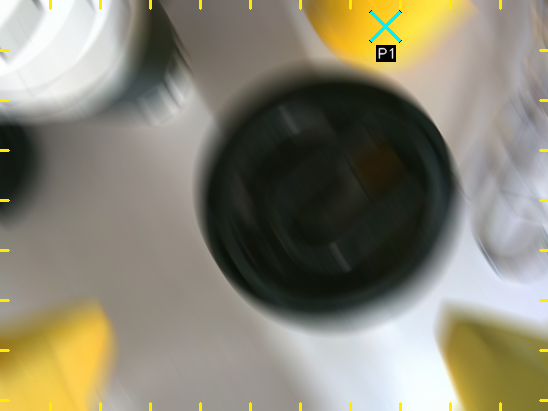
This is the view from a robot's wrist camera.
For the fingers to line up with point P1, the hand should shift 0.051 metres right.
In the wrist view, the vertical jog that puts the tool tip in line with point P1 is 0.077 metres up.
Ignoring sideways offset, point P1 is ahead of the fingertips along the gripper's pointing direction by 0.109 metres.
